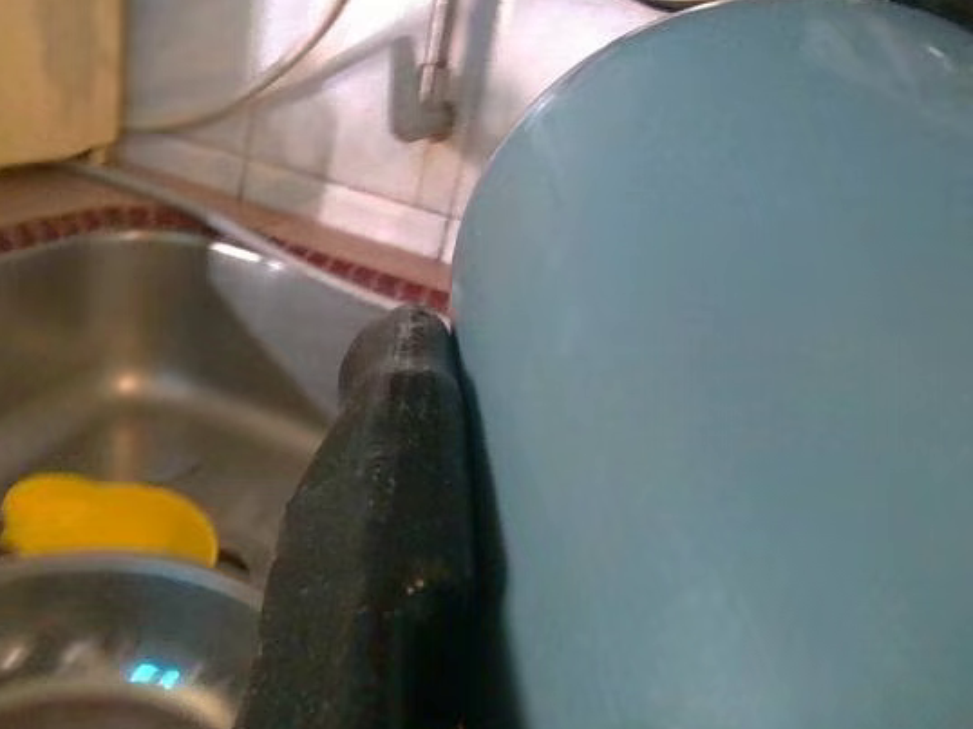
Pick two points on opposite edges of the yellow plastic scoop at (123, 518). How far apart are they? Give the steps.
Real span: about 10.7 cm
Endpoints: (2, 511), (211, 524)
Span in the image = sqrt((211 - 2)^2 + (524 - 511)^2) = 209 px
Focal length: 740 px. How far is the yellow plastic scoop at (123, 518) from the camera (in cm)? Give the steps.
Depth = focal length * real span / span in the image = 740 * 10.7 / 209 = 37.9 cm
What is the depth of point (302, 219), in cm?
62.0
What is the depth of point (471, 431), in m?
0.072
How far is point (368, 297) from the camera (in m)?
0.511
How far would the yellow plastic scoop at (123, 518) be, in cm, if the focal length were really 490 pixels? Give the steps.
Depth = focal length * real span / span in the image = 490 * 10.7 / 209 = 25.1 cm
